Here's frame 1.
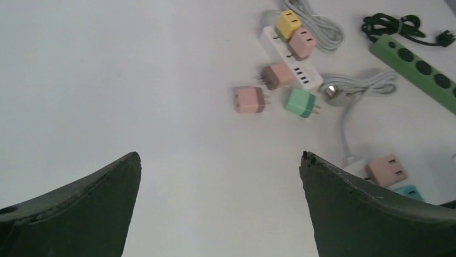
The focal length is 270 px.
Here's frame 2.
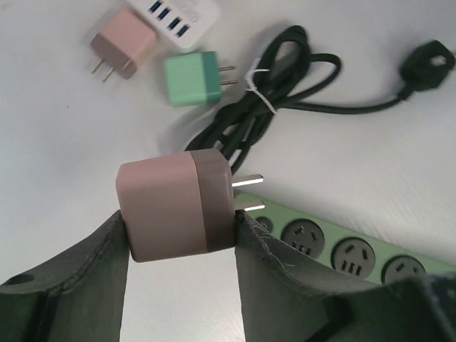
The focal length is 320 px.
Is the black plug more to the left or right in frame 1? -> Right.
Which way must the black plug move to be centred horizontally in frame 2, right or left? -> Left.
